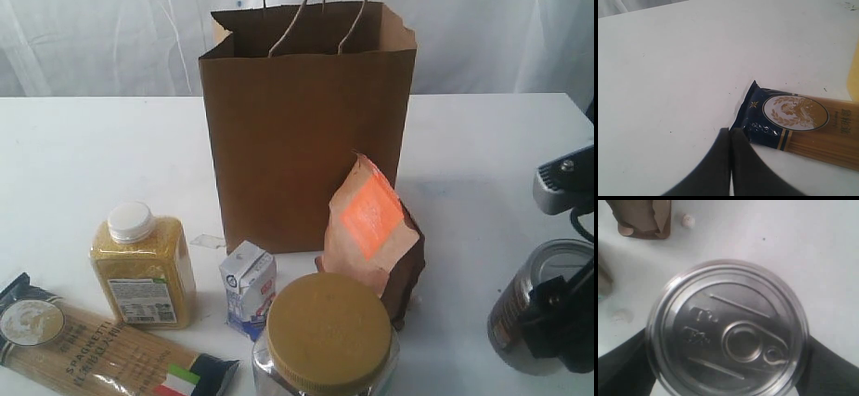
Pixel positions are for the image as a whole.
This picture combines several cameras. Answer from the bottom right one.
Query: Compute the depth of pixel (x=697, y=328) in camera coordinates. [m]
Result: 0.091
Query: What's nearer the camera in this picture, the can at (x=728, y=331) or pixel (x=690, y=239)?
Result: can at (x=728, y=331)
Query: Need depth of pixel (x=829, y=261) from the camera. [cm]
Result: 31.3
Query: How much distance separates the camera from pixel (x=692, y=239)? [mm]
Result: 292
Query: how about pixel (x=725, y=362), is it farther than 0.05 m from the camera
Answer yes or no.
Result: Yes.
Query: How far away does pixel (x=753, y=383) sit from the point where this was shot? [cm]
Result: 9.5
